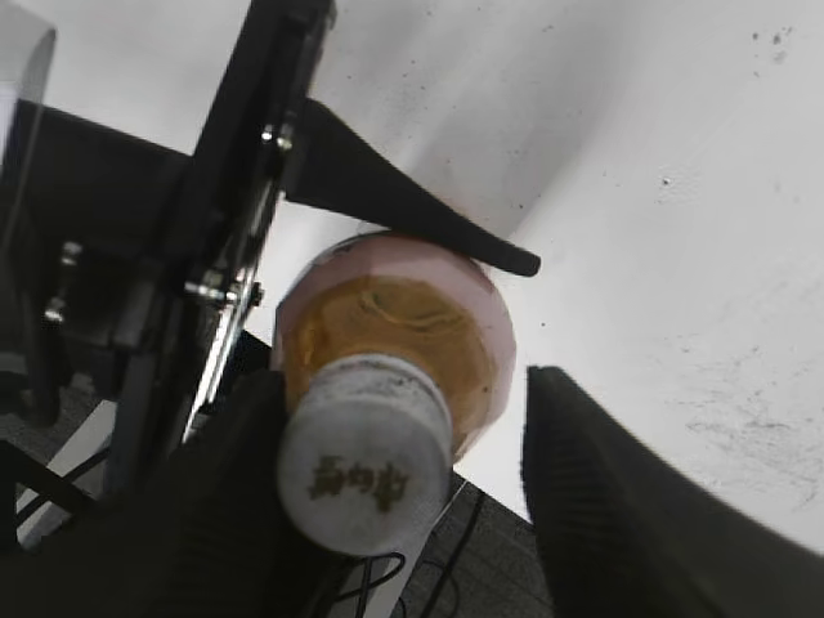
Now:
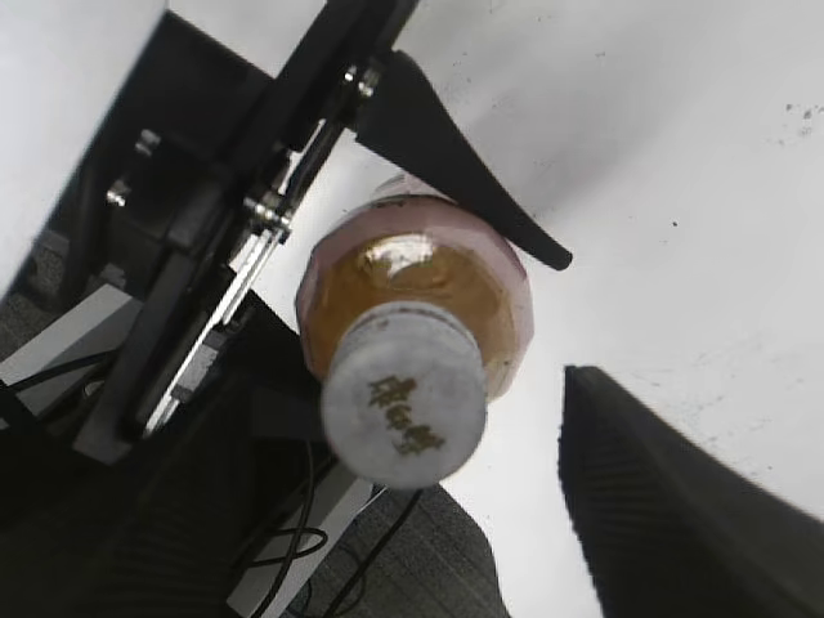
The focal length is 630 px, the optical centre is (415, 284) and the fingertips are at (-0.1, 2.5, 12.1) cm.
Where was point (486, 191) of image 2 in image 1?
[430, 215]
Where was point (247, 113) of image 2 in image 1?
[169, 199]
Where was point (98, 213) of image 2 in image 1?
[42, 332]
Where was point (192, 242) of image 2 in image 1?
[139, 341]
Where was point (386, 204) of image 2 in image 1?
[338, 249]
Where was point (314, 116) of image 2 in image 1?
[246, 180]
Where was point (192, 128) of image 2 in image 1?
[116, 227]
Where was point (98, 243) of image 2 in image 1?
[54, 358]
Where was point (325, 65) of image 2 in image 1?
[238, 130]
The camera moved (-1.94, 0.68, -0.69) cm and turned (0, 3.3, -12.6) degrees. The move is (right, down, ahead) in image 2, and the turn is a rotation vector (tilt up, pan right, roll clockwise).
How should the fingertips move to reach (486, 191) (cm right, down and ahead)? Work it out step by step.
In image 1: (430, 215)
Lens distortion: small
Without the rotation = (430, 215) rotated by (0, -3.3, 12.6) degrees = (409, 216)
Parallax in x = 409 - 486 = -77 px
Pixels from centre = 409 - 415 = -6 px
Depth = (focal length * move right - pixels from centre * move ahead) / parallax = (630 * (-1.94) - (-6) * (-0.69)) / (-77) = (-1222.2 - 4.14) / (-77) = -1226.34 / (-77) = 15.9 cm
Right of the camera = (x - centre x) * depth / focal length = (486 - 415) * 15.9 / 630 = 1.8 cm
Down from the camera = (y - centre y) * depth / focal length = (191 - 284) * 15.9 / 630 = -2.3 cm
From the fingertips = (right, down, depth) - fingertips = (1.8, -2.3, 15.9) - (-0.1, 2.5, 12.1) = (1.9, -4.8, 3.8) cm
If I closed now, would that point be between the fingertips? no
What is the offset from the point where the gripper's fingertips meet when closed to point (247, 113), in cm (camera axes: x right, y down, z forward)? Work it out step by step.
In image 1: (169, 199)
Lens distortion: small
Without the rotation = (169, 199) rotated by (0, -3.3, 12.6) degrees = (152, 140)
Parallax in x = 152 - 247 = -95 px
Pixels from centre = 152 - 415 = -263 px
Depth = (focal length * move right - pixels from centre * move ahead) / parallax = (630 * (-1.94) - (-263) * (-0.69)) / (-95) = (-1222.2 - 181.47) / (-95) = -1403.67 / (-95) = 14.8 cm
Right of the camera = (x - centre x) * depth / focal length = (247 - 415) * 14.8 / 630 = -3.9 cm
Down from the camera = (y - centre y) * depth / focal length = (113 - 284) * 14.8 / 630 = -4.0 cm
From the fingertips = (right, down, depth) - fingertips = (-3.9, -4.0, 14.8) - (-0.1, 2.5, 12.1) = (-3.8, -6.5, 2.7) cm
If I closed now, would that point be between the fingertips? no
